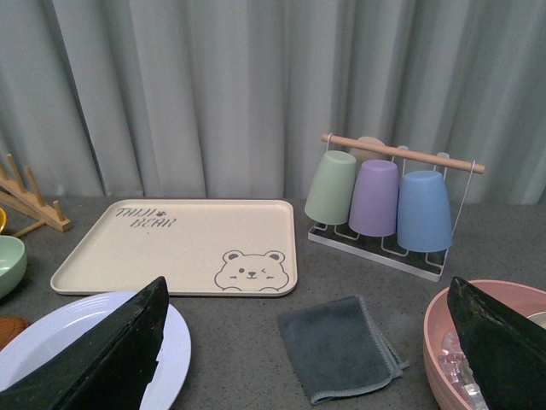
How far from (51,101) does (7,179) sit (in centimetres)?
19.5

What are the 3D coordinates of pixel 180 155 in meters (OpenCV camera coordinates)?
(-0.194, -0.113, 0.709)

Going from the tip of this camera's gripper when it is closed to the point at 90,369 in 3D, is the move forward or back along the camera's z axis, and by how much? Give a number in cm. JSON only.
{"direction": "back", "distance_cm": 3.8}

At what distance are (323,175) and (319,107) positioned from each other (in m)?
0.186

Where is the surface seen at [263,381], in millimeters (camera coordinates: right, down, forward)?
(-12, 197, 388)

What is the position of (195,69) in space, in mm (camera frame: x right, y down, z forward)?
(-146, -262, 636)

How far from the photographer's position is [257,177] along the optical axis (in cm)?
73.0

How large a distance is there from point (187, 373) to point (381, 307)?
279 millimetres

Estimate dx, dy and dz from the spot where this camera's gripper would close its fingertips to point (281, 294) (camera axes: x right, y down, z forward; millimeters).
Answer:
(3, 103, 402)

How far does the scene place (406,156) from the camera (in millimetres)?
536

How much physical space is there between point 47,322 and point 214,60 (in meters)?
0.490

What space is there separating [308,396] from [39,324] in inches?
13.33

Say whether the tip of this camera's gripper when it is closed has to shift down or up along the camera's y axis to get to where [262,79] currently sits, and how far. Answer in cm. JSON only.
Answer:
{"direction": "up", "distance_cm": 26.4}

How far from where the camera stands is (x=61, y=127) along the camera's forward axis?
26.95 inches

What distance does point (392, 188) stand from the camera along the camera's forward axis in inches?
20.21

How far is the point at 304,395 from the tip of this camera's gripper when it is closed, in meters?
0.329

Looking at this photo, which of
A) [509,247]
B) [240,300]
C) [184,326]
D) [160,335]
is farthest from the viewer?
[509,247]

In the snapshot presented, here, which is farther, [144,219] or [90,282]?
[144,219]

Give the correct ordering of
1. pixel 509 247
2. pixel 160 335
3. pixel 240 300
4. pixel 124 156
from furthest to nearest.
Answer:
pixel 124 156 → pixel 509 247 → pixel 240 300 → pixel 160 335

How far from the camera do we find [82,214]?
0.706 meters

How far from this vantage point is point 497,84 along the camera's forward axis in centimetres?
63.8

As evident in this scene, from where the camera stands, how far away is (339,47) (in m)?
0.607

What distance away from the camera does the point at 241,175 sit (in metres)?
0.730

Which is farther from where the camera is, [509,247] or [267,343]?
[509,247]

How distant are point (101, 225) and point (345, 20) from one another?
593 millimetres

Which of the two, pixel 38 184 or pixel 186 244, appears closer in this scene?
pixel 186 244

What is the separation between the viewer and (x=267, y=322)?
461 millimetres
